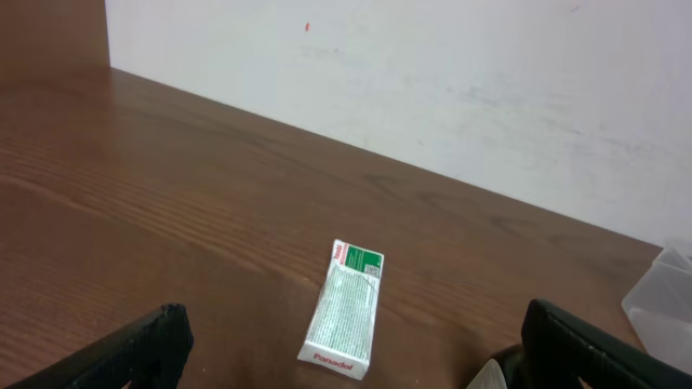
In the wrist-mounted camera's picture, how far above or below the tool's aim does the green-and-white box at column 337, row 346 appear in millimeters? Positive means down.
136
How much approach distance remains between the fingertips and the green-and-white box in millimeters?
107
